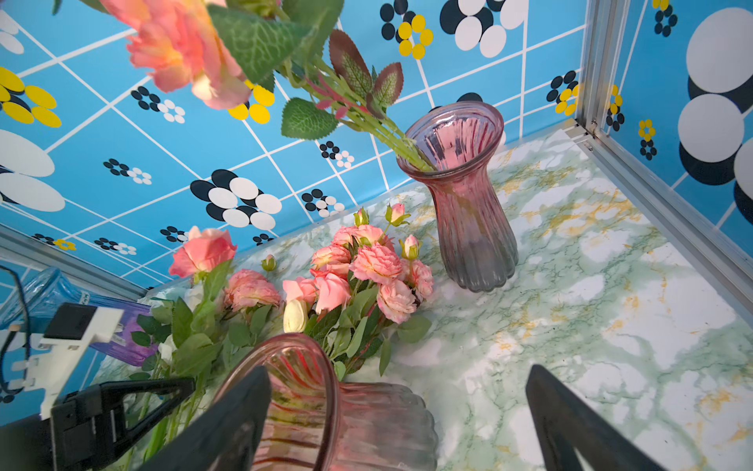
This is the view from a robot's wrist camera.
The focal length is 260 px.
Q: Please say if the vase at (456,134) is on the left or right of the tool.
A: right
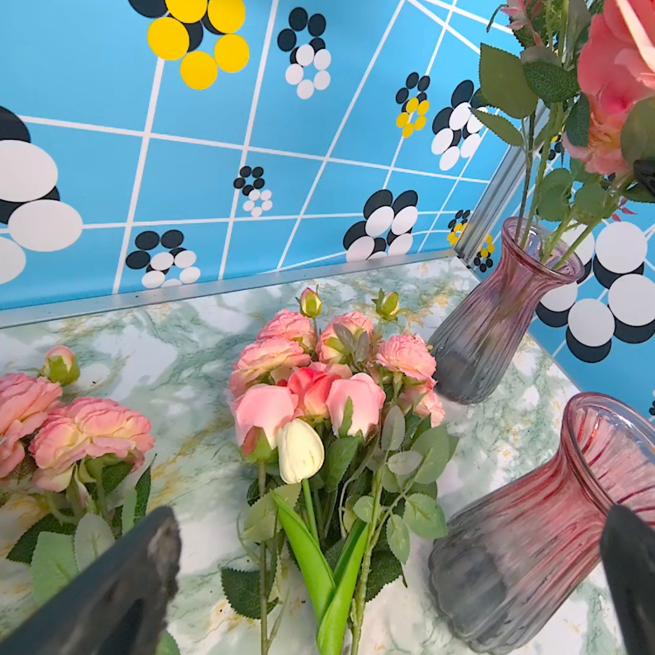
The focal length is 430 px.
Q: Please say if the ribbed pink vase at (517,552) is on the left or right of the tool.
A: right
